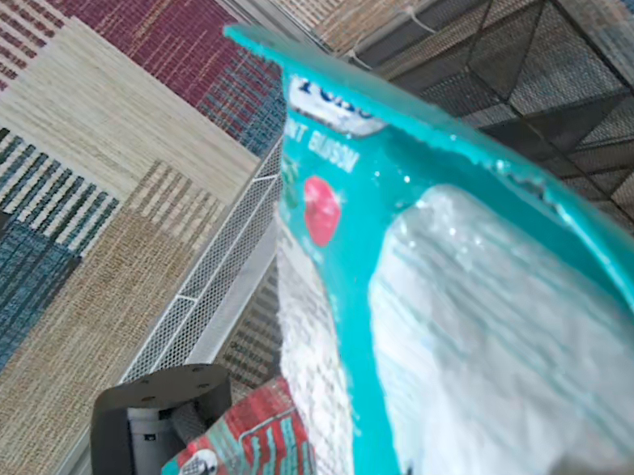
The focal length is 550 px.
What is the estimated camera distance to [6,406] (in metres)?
0.668

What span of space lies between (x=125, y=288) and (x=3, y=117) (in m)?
0.212

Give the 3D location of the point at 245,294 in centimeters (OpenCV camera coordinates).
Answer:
(-7.3, 6.0, 67.8)

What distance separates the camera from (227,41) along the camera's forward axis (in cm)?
77.6

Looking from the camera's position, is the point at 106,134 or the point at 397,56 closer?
the point at 397,56

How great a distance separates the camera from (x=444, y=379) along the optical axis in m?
0.079

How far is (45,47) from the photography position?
696 millimetres

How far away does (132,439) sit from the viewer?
1.044 feet

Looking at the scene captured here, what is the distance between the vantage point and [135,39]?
733 mm

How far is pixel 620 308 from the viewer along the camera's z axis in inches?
2.76

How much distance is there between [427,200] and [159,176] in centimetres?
67.7

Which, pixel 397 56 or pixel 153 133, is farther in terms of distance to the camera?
pixel 153 133

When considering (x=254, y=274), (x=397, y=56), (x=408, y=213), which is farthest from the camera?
(x=254, y=274)

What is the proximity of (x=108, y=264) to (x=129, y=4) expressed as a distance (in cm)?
29.7

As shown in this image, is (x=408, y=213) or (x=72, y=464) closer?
(x=408, y=213)

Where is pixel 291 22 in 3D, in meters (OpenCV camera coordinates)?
(-0.029, -0.282, 0.778)

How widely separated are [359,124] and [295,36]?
71.7 centimetres

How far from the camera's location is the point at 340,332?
4.93 inches

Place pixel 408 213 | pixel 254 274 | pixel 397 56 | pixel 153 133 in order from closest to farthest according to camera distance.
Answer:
pixel 408 213, pixel 397 56, pixel 254 274, pixel 153 133

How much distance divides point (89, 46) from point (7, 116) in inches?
4.46

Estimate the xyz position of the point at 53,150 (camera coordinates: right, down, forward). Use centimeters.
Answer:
(-27.9, -9.4, 69.4)

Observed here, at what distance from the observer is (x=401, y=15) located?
58.2cm
